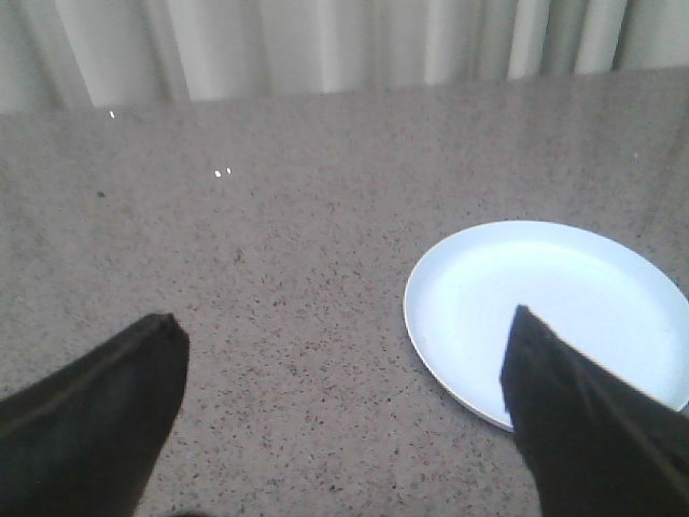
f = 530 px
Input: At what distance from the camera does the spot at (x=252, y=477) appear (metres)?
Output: It's about 0.297 metres away.
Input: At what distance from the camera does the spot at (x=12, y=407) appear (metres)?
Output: It's about 0.070 metres away.
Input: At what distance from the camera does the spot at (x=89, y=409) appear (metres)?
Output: It's about 0.078 metres away.
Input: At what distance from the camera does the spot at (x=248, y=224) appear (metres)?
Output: It's about 0.476 metres away.
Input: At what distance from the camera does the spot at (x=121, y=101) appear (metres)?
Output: It's about 0.696 metres away.
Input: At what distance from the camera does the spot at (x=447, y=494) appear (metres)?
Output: It's about 0.283 metres away.
